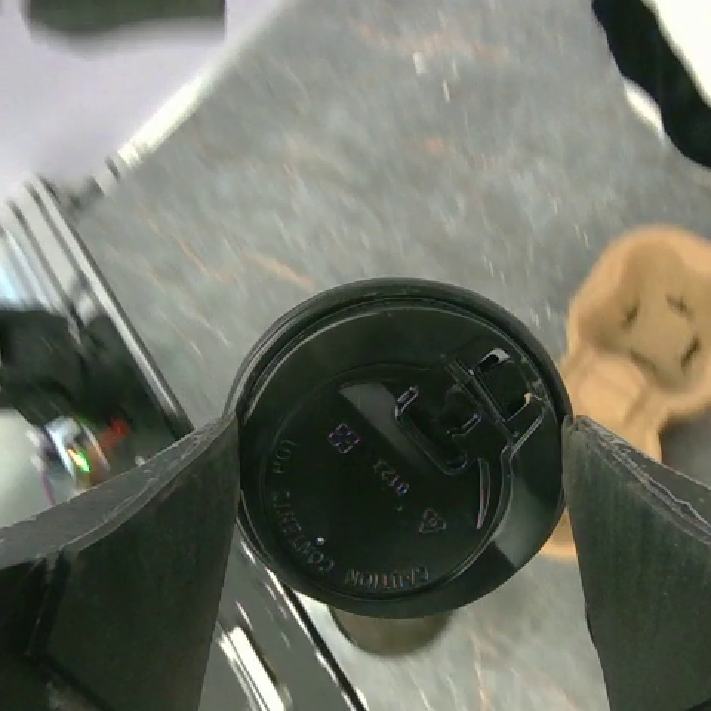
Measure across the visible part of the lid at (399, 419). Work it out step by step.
Real size ≈ 8.4 cm
Edge pixels: (384, 279), (420, 614)
Size in pixels = √((420 − 384)² + (614 − 279)²) = 337 px
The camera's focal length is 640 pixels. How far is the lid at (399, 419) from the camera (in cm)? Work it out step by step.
Distance = focal length × real size ÷ size in pixels = 640 × 8.4 ÷ 337 = 16.0 cm
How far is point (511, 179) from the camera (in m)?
0.541
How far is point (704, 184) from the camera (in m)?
0.484
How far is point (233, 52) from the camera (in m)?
0.697
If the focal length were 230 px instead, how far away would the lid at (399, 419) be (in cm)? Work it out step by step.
Distance = focal length × real size ÷ size in pixels = 230 × 8.4 ÷ 337 = 5.7 cm
